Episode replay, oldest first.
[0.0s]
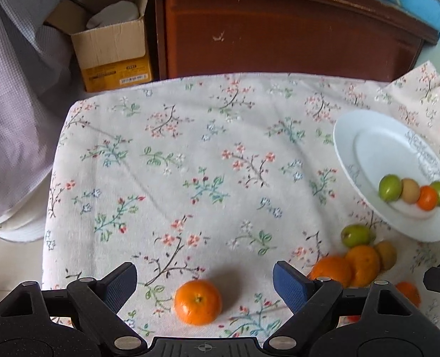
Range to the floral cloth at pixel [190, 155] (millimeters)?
About 269 millimeters.
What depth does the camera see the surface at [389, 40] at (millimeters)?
About 327 millimeters.
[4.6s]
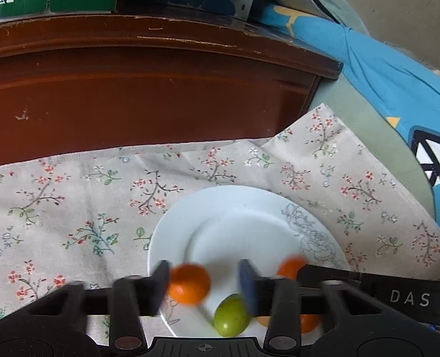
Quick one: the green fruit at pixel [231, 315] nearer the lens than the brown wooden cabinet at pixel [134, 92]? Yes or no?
Yes.
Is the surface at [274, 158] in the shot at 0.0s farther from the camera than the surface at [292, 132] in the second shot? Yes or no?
No.
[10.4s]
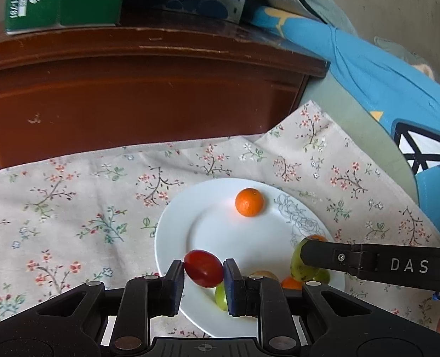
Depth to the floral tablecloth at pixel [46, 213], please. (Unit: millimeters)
About 230 millimeters.
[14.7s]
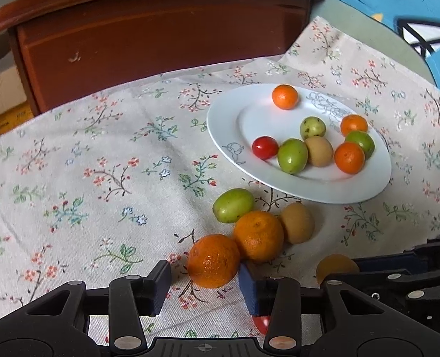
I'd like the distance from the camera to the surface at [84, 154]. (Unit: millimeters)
About 244 millimeters.
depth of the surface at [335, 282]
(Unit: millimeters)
About 98 millimeters.
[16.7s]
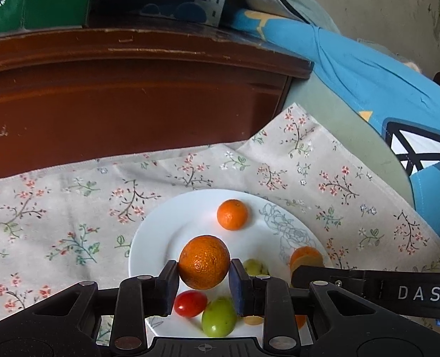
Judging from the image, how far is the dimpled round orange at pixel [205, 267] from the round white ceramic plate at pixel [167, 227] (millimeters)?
About 117 millimeters.
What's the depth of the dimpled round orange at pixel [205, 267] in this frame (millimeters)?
About 137 millimeters.
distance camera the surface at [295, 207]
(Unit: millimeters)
About 333 millimeters.
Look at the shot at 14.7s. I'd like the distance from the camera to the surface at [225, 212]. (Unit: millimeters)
About 186 millimeters.
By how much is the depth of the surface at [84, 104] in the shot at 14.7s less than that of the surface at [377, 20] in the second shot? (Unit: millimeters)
460 millimeters.
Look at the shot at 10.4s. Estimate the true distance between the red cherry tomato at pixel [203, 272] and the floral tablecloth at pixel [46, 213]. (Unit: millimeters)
About 194 millimeters.
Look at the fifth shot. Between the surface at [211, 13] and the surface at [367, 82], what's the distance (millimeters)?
About 305 millimeters.
